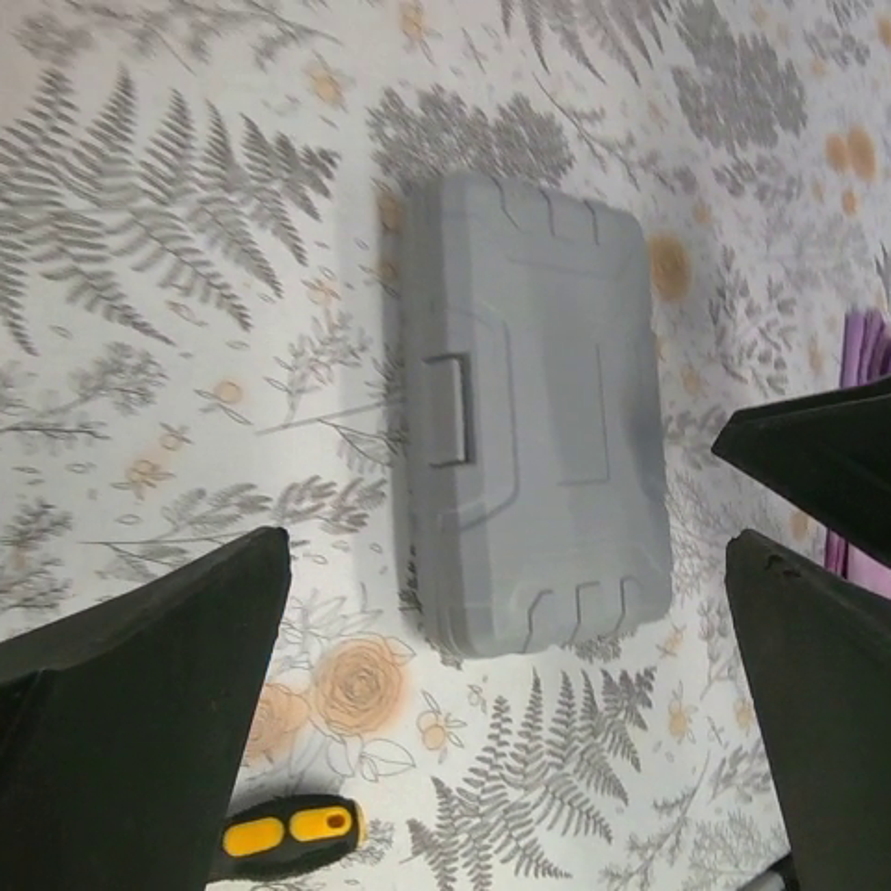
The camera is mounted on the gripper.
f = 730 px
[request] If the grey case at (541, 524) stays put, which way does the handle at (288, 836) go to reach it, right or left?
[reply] right
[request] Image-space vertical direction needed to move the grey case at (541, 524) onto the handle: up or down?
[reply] down
